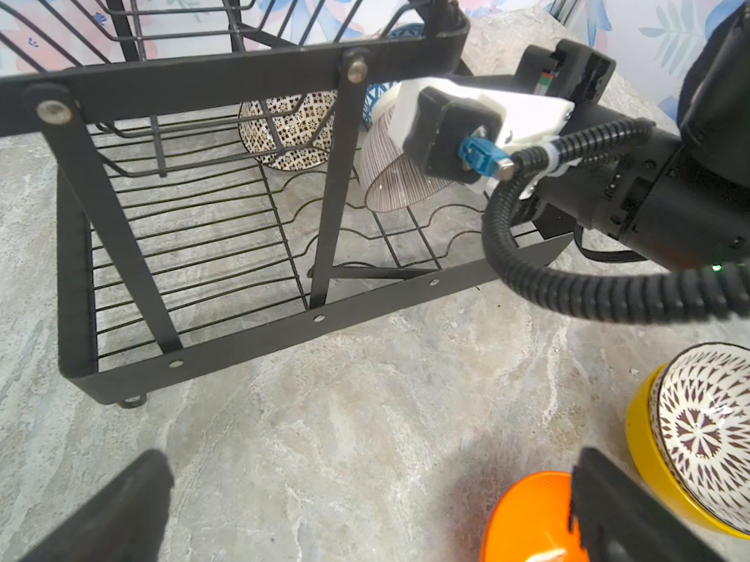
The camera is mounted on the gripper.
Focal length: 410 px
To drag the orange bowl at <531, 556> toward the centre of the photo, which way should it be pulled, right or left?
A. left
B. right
A
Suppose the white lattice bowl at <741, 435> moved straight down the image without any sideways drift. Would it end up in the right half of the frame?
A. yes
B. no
A
